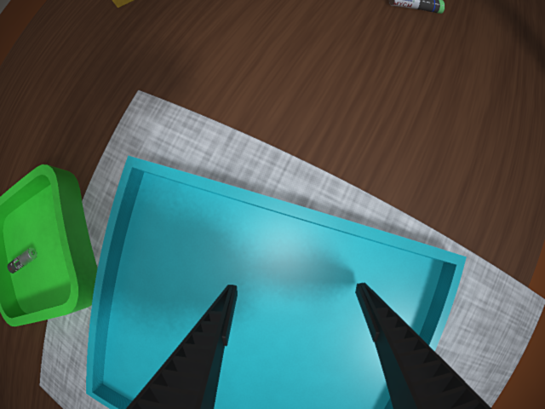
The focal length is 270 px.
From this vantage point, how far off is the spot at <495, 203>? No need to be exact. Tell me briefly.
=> I'd estimate 15 centimetres.
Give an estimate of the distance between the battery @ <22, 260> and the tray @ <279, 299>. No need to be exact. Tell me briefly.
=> Somewhere around 21 centimetres.
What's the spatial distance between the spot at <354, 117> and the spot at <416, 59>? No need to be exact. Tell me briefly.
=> It comes to 8 centimetres.
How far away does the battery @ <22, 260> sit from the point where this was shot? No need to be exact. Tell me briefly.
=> Roughly 15 centimetres from the viewpoint.
